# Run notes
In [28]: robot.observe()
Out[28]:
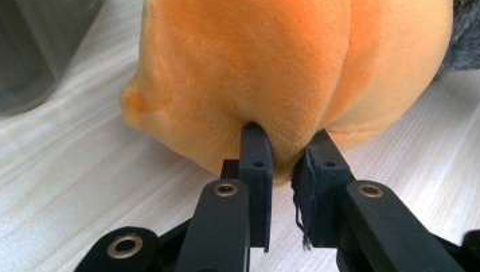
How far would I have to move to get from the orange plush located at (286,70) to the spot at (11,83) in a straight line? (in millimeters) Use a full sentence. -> The orange plush located at (286,70) and the spot at (11,83) sit about 130 mm from each other.
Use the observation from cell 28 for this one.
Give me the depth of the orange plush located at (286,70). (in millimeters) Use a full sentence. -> The z-distance from the camera to the orange plush located at (286,70) is 78 mm.
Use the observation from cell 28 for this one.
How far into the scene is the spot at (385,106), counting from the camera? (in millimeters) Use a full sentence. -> The spot at (385,106) sits 97 mm from the camera.
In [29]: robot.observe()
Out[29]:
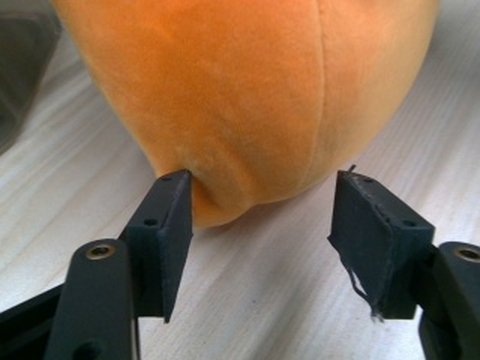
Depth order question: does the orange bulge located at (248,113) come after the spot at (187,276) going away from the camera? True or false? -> False
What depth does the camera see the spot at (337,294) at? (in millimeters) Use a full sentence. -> The distance from the camera to the spot at (337,294) is 121 mm.
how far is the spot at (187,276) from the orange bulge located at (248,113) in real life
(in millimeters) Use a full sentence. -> Measured in 3D, the distance from the orange bulge located at (248,113) to the spot at (187,276) is 69 mm.
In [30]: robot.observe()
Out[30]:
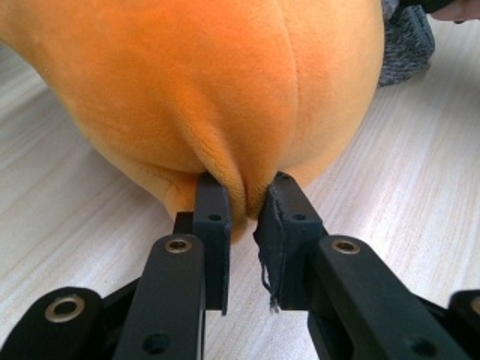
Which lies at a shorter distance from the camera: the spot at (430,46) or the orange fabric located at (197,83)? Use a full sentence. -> Of the spot at (430,46) and the orange fabric located at (197,83), nearest the camera position is the orange fabric located at (197,83).
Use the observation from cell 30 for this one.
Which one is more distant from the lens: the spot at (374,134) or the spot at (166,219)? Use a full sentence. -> Measured from the camera, the farther of the spot at (374,134) and the spot at (166,219) is the spot at (374,134).
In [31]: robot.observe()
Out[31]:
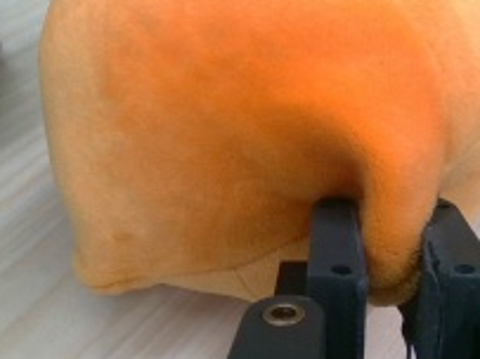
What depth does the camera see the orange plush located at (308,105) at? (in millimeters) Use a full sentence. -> The estimated depth of the orange plush located at (308,105) from the camera is 85 mm.
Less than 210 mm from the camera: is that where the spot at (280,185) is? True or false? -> True
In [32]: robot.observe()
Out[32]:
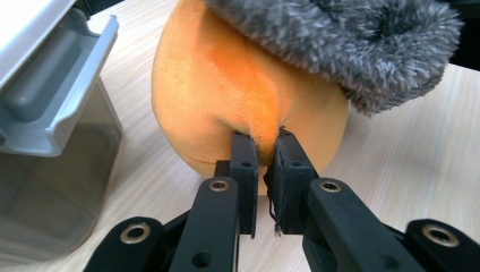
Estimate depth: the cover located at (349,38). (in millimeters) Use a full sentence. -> The distance between the lens and the cover located at (349,38) is 102 mm.
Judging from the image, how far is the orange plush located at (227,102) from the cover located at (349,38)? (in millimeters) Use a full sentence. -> From the orange plush located at (227,102) to the cover located at (349,38) it is 58 mm.
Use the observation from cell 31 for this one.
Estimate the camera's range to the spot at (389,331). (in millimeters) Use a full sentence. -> The spot at (389,331) is at a depth of 155 mm.
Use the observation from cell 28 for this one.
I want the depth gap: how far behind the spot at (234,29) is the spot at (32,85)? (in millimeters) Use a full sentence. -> The difference in camera distance, the spot at (32,85) minus the spot at (234,29), is 67 mm.
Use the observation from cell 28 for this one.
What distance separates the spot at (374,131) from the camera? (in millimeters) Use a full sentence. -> The distance between the camera and the spot at (374,131) comes out to 116 mm.
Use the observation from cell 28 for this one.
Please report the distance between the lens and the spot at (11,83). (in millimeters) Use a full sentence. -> In camera coordinates, the spot at (11,83) has a depth of 137 mm.
